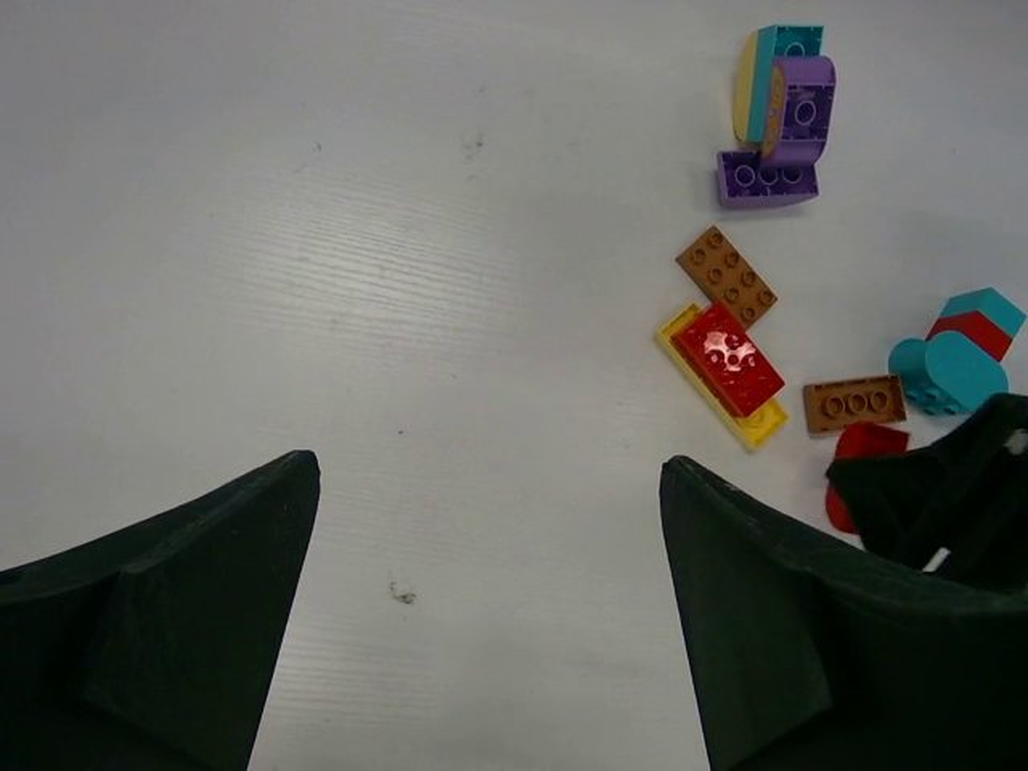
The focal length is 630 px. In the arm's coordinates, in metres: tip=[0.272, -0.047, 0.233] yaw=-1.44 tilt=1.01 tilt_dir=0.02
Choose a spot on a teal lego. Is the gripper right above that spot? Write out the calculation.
Teal lego: pixel (987, 301)
Where the gripper would land: (433, 466)
Offset right in the image: about 0.346 m
Offset up in the image: about 0.105 m
Image right, in the arm's axes = (cos(yaw), sin(yaw)) = (cos(-1.44), sin(-1.44)) = (0.130, -0.991)
Image up, in the arm's axes = (-sin(yaw), cos(yaw)) = (0.991, 0.130)
Move = offset right * image right + offset up * image up = 0.346 * (0.130, -0.991) + 0.105 * (0.991, 0.130) = (0.149, -0.329) m
Target = tip + move = (0.272, -0.047) + (0.149, -0.329) = (0.421, -0.376) m
Length of the move = sqrt(0.149^2 + (-0.329)^2) = 0.361 m
Lined up (within 0.02 m)? 0.361 >= 0.02, so no
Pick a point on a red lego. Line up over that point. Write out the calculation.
Red lego: pixel (715, 344)
Where the gripper would land: (433, 466)
Offset right in the image: about 0.161 m
Offset up in the image: about 0.072 m
Image right, in the arm's axes = (cos(yaw), sin(yaw)) = (cos(-1.44), sin(-1.44)) = (0.130, -0.991)
Image up, in the arm's axes = (-sin(yaw), cos(yaw)) = (0.991, 0.130)
Move = offset right * image right + offset up * image up = 0.161 * (0.130, -0.991) + 0.072 * (0.991, 0.130) = (0.092, -0.150) m
Target = tip + move = (0.272, -0.047) + (0.092, -0.150) = (0.364, -0.197) m
Length of the move = sqrt(0.092^2 + (-0.150)^2) = 0.176 m
Lined up to begin with (within 0.02 m)? 0.176 >= 0.02, so no
